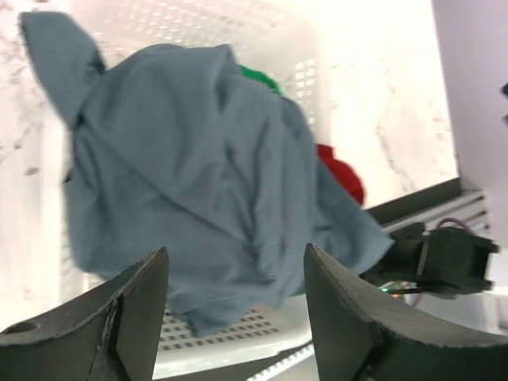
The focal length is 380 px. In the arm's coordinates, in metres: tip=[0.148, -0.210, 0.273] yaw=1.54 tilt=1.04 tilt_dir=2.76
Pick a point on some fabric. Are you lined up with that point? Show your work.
Fabric: pixel (196, 164)
Where the gripper would land, going straight down: (124, 247)
Gap right in the picture: about 0.042 m
Gap up in the picture: about 0.064 m
Picture right, in the arm's axes = (cos(yaw), sin(yaw)) = (cos(1.54), sin(1.54)) = (0.031, 1.000)
Picture up, in the arm's axes = (-sin(yaw), cos(yaw)) = (-1.000, 0.031)
Move = gap right * picture right + gap up * picture up = 0.042 * (0.031, 1.000) + 0.064 * (-1.000, 0.031) = (-0.063, 0.044) m
Target = tip + move = (0.148, -0.210) + (-0.063, 0.044) = (0.085, -0.166) m
Distance to move = sqrt((-0.063)^2 + 0.044^2) = 0.077 m
Lined up (within 0.02 m)? 0.077 >= 0.02, so no
